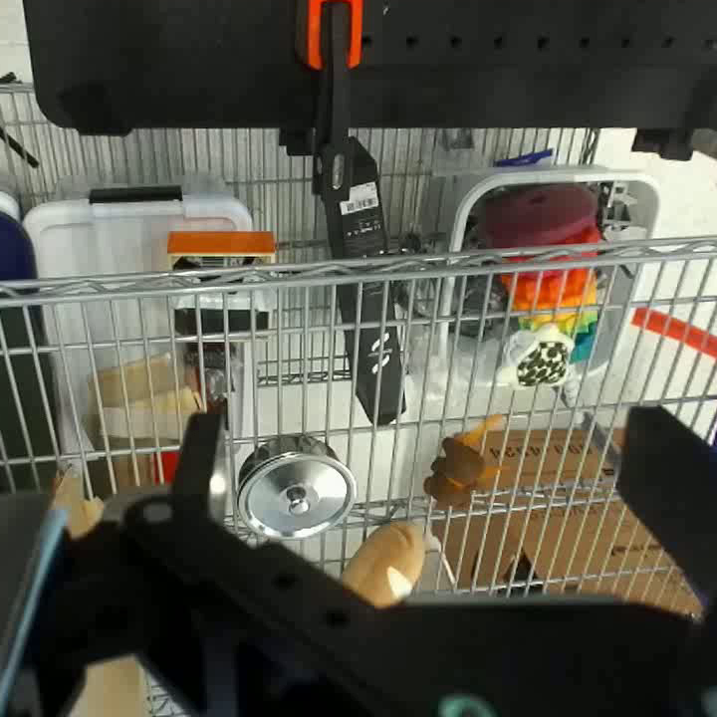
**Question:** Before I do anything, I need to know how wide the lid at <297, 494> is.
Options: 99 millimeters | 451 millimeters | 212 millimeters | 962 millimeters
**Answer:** 99 millimeters

